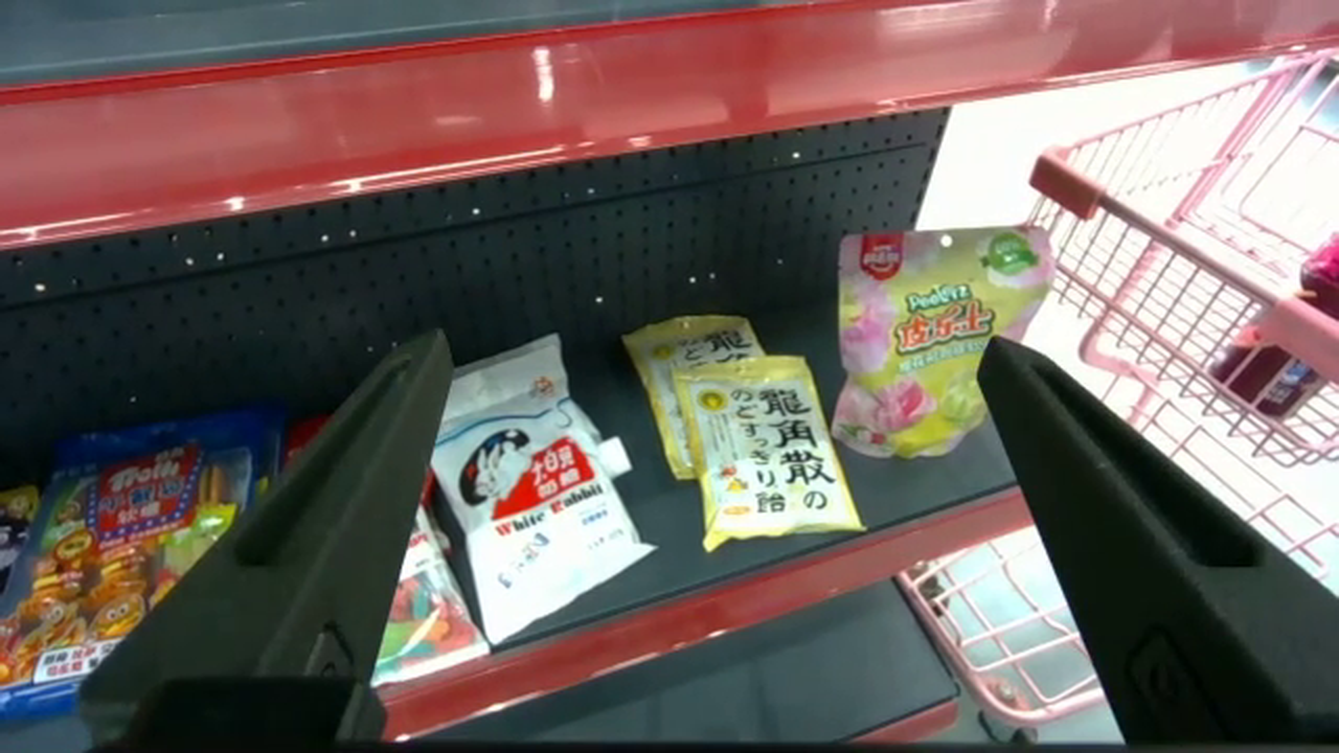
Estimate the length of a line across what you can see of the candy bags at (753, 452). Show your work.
Physical size ≈ 12.5 cm
Endpoints: (694, 463), (830, 438)
Apparent size = sqrt((830 - 694)^2 + (463 - 438)^2) = 138 px
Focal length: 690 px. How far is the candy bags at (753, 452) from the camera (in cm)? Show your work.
Depth = focal length * physical size / apparent size = 690 * 12.5 / 138 = 62.5 cm
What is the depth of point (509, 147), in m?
0.22
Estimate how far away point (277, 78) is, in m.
0.19
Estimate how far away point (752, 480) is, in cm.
57.1
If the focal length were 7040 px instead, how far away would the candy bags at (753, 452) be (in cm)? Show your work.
Depth = focal length * physical size / apparent size = 7040 * 12.5 / 138 = 637.7 cm
